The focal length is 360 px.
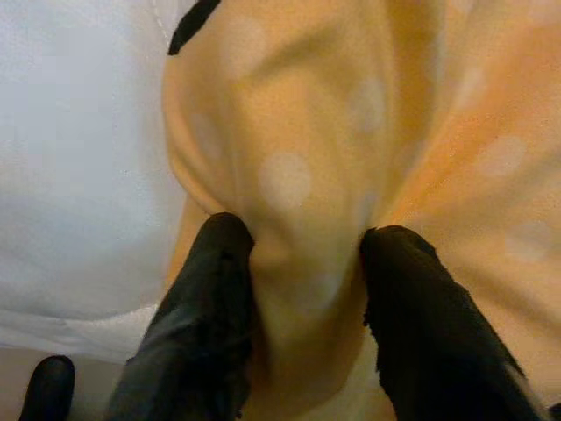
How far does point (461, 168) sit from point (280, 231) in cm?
5.8

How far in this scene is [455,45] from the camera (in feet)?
0.254

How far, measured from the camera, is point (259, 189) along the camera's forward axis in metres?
0.069

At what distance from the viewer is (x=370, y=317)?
7.7 cm

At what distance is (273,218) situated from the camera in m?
0.070

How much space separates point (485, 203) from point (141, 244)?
4.09 inches

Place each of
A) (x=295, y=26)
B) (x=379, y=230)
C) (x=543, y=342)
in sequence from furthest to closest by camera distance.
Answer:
1. (x=543, y=342)
2. (x=379, y=230)
3. (x=295, y=26)

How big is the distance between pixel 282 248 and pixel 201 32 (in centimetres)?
4.6

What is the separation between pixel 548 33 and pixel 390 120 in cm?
5.1

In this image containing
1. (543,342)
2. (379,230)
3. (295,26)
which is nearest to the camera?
(295,26)

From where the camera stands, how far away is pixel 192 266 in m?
0.065

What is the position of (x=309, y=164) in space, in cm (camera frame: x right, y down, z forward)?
(0.5, -0.9, 6.7)

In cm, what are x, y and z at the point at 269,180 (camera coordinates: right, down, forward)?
(-0.2, -0.6, 6.8)

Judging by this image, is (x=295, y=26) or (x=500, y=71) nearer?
(x=295, y=26)

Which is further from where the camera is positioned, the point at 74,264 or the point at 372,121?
the point at 74,264

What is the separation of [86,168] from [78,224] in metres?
0.020

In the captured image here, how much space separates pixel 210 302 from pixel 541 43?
0.329ft

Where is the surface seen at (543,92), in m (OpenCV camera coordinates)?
(0.068, -0.031, 0.092)

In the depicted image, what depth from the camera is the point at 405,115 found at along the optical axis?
8.0 centimetres

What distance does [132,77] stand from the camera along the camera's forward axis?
0.096 metres

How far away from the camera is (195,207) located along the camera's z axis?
0.101 metres

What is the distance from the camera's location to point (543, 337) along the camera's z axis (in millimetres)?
105
